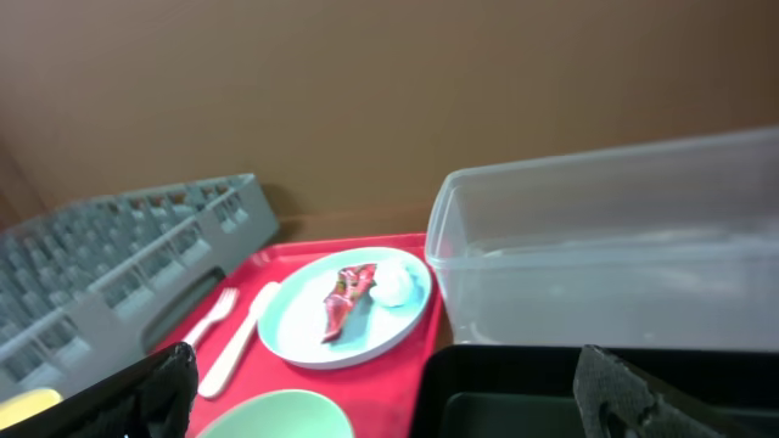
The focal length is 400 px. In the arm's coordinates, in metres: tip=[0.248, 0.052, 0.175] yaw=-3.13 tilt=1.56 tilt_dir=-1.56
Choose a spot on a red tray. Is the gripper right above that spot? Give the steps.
Red tray: at (371, 388)
Where the gripper would land: below the image
Offset right in the image ≈ -0.056 m
Offset up in the image ≈ 0.161 m
Image right, in the arm's axes = (cos(yaw), sin(yaw)) = (cos(-3.13), sin(-3.13)) = (-1.000, -0.012)
Image up, in the arm's axes = (-sin(yaw), cos(yaw)) = (0.012, -1.000)
Move = offset right × image right + offset up × image up = -0.056 × (-1.000, -0.012) + 0.161 × (0.012, -1.000) = (0.058, -0.160) m
Target = tip + move = (0.248, 0.052) + (0.058, -0.160) = (0.306, -0.108) m
Distance to move = √(0.058² + (-0.160)²) = 0.170 m
Lined up (within 0.02 m)? 0.170 ≥ 0.02, so no
